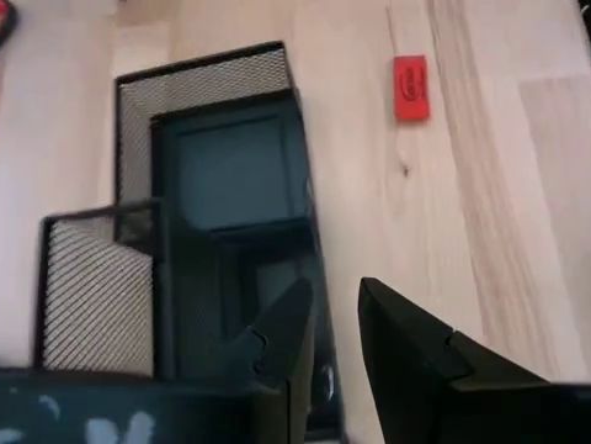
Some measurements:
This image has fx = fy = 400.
Seen from the camera, pixel 579,69 lies at a depth of 25cm.
The distance between the camera and pixel 479,197 comes out to 24cm.
distance from pixel 479,197 to pixel 115,216 is roughly 20cm
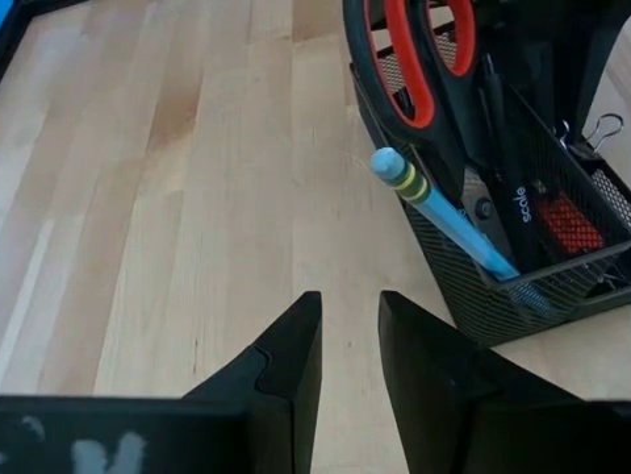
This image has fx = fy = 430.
Seen from the camera, pixel 8,192 lies at a depth of 40cm.
The distance between the camera and pixel 347,292 comes out to 27cm.
distance from pixel 347,292 to pixel 201,228 is roughly 13cm
